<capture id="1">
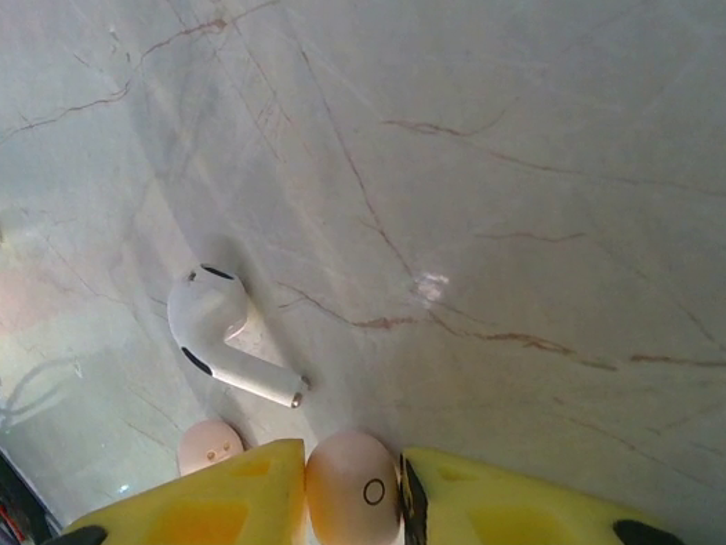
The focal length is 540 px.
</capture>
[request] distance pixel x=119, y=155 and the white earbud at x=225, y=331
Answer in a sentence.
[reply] The white earbud at x=225, y=331 lies at a distance from pixel x=119, y=155 of about 0.051 metres.
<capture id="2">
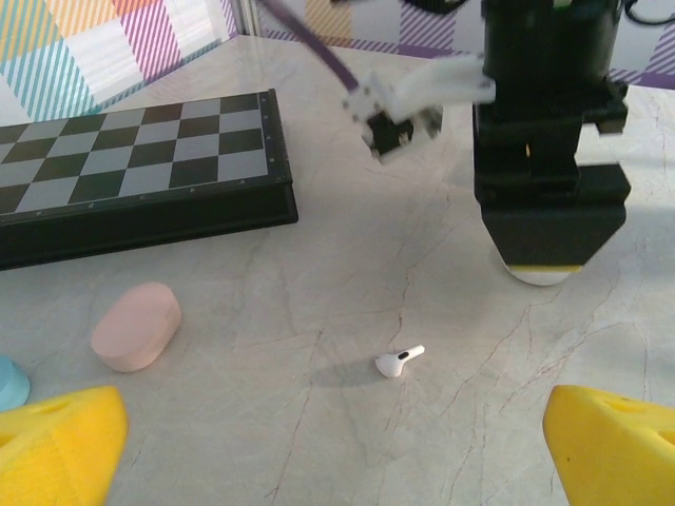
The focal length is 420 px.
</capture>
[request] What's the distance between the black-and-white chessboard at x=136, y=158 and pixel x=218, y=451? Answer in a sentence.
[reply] The segment joining the black-and-white chessboard at x=136, y=158 and pixel x=218, y=451 has a length of 0.263 metres.
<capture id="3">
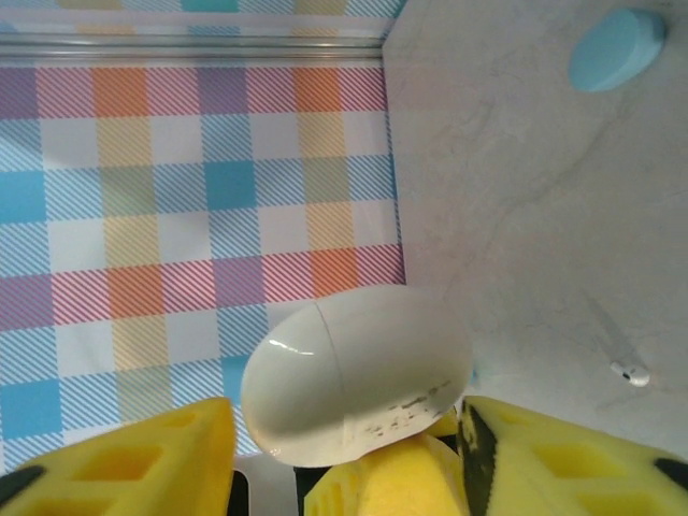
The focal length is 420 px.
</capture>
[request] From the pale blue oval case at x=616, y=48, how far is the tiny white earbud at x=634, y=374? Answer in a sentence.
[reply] A straight line from the pale blue oval case at x=616, y=48 to the tiny white earbud at x=634, y=374 would be 0.225 metres long.
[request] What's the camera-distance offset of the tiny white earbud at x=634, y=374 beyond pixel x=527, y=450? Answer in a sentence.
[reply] In this image, the tiny white earbud at x=634, y=374 is behind pixel x=527, y=450 by roughly 0.236 metres.
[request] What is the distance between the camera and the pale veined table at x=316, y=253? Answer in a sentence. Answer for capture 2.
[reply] The camera depth at the pale veined table at x=316, y=253 is 0.327 metres.
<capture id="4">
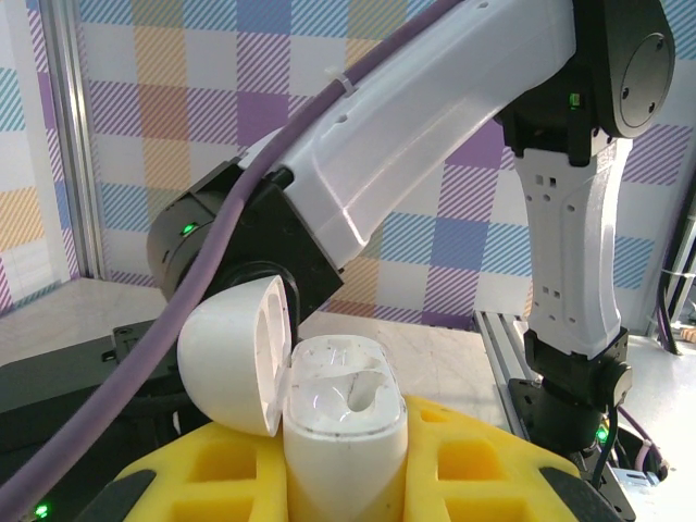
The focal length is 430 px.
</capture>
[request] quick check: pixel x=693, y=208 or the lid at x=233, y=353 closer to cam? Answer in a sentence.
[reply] Out of pixel x=693, y=208 and the lid at x=233, y=353, closest to the camera is the lid at x=233, y=353.
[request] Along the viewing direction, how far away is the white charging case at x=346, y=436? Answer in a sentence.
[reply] By my estimate, the white charging case at x=346, y=436 is 0.064 metres from the camera.
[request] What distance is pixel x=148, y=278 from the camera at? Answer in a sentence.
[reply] The camera is separated from pixel x=148, y=278 by 0.839 metres.
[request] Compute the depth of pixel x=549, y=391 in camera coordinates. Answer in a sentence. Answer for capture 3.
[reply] The distance from the camera to pixel x=549, y=391 is 0.400 metres.
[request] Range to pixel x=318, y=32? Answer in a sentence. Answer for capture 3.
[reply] Pixel x=318, y=32 has a depth from the camera of 0.770 metres.
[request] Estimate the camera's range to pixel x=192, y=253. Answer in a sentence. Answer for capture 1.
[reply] The camera is separated from pixel x=192, y=253 by 0.115 metres.
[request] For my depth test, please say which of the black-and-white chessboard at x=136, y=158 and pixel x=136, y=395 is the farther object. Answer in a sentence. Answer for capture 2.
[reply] Of the two, the black-and-white chessboard at x=136, y=158 and pixel x=136, y=395, the farther is the black-and-white chessboard at x=136, y=158.
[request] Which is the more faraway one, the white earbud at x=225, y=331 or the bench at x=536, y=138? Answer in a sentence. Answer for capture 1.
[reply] Between the white earbud at x=225, y=331 and the bench at x=536, y=138, the object deeper in the scene is the white earbud.
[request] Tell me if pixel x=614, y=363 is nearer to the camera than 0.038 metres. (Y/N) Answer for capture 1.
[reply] N.
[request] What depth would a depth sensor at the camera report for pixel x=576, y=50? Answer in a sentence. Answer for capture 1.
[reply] From the lens, pixel x=576, y=50 is about 0.053 metres away.
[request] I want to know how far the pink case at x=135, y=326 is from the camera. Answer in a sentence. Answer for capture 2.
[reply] The estimated depth of the pink case at x=135, y=326 from the camera is 0.259 metres.
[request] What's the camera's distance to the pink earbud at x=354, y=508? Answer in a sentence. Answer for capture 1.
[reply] In camera coordinates, the pink earbud at x=354, y=508 has a depth of 0.089 metres.
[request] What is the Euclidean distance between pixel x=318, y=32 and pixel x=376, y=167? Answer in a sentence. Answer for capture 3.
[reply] Going straight from pixel x=318, y=32 to pixel x=376, y=167 covers 0.266 metres.
